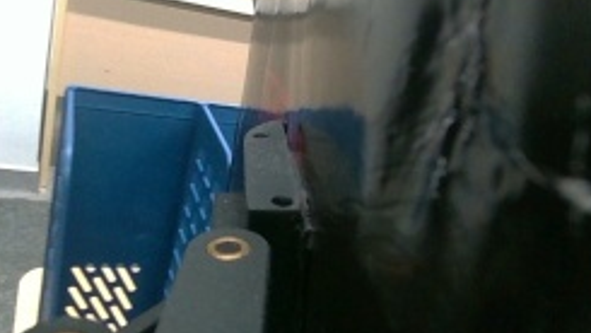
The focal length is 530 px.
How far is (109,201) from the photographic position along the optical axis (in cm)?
34.3

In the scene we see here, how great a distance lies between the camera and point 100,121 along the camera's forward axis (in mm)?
313

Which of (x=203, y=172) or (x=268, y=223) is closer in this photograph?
(x=268, y=223)

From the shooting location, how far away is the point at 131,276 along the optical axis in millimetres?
387

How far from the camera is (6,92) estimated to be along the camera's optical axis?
54.91 inches

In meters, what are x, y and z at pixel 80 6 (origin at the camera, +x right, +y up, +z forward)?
(-0.595, 0.444, 1.376)

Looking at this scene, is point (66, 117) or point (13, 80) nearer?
point (66, 117)

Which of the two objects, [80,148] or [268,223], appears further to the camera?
[80,148]

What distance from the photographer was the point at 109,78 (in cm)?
151.5

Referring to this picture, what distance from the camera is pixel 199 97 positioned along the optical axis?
1.65 meters

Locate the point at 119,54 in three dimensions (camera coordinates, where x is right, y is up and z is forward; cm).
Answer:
(-52.0, 33.0, 148.5)

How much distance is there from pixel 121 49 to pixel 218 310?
5.076ft

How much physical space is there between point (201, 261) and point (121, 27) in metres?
1.52

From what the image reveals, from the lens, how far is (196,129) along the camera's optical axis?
0.34 meters

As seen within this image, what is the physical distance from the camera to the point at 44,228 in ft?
4.79

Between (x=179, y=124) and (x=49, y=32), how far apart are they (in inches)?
48.52

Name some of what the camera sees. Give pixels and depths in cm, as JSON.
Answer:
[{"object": "rack", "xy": [133, 196], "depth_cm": 35.0}]

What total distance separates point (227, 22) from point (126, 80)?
1.161 ft
